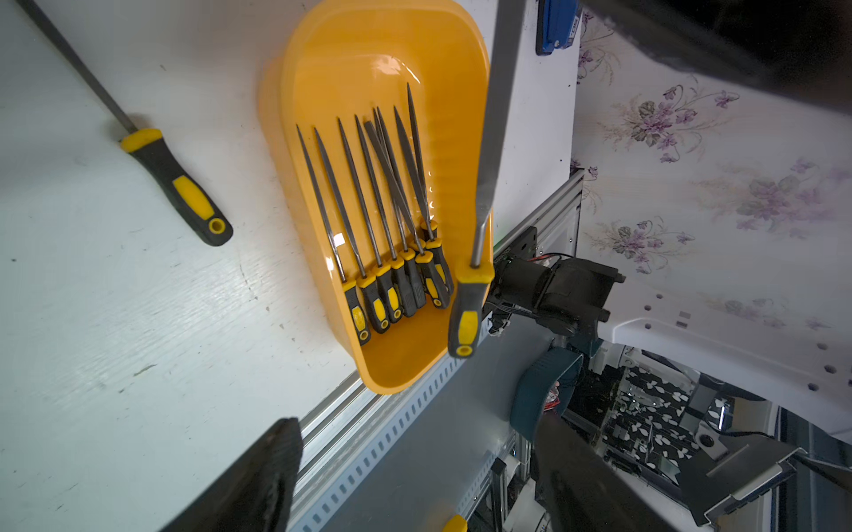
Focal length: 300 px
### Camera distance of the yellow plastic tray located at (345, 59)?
Around 207 mm

